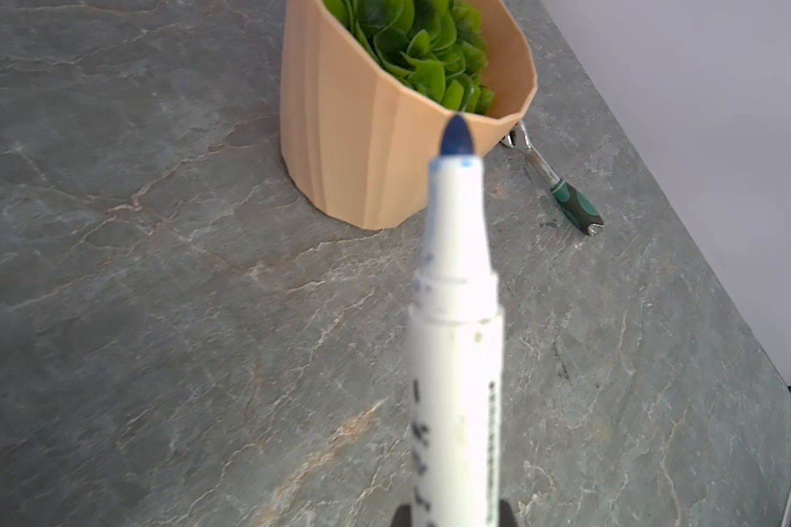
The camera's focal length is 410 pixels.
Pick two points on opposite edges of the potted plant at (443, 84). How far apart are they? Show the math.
True span ≈ 14.0 cm
Edges: (280, 84), (536, 84)
Span in pixels = 536 - 280 = 256 px
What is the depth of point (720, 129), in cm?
53.7
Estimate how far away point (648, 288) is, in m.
0.447
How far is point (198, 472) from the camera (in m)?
0.189
